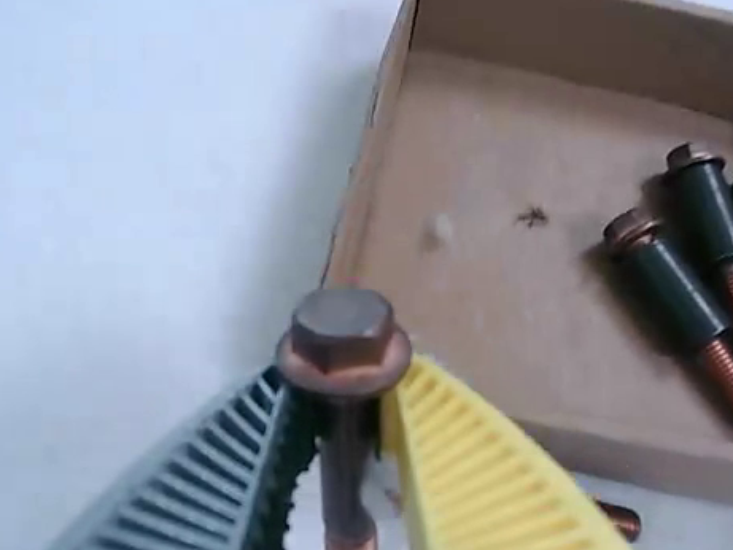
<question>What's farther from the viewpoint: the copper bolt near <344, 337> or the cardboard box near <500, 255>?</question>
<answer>The farther one is the cardboard box.</answer>
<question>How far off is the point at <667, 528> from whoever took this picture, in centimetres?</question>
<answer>About 23.2 cm.</answer>
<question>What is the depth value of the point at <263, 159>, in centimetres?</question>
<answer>28.6 cm or so.</answer>
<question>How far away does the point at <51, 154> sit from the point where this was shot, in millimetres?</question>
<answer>Somewhere near 271 mm.</answer>
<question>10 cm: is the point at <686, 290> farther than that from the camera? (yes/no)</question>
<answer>Yes</answer>
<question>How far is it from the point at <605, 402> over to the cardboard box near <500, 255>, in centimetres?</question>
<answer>Around 6.2 cm.</answer>
